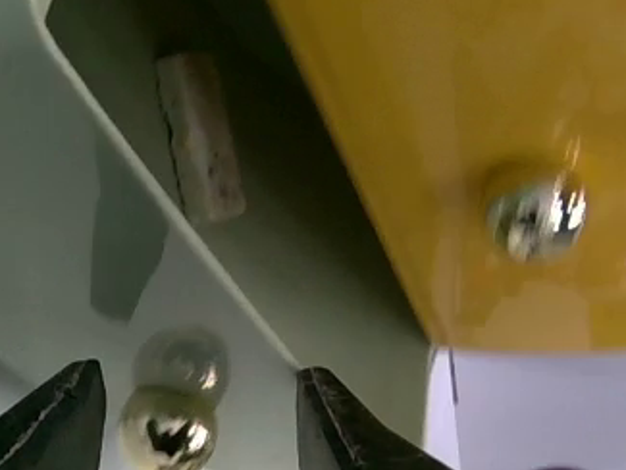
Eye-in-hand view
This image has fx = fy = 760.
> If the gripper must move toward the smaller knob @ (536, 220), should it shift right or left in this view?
right
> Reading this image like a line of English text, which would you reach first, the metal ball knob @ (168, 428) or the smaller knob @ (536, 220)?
the metal ball knob
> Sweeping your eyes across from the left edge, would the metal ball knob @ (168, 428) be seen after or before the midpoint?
before
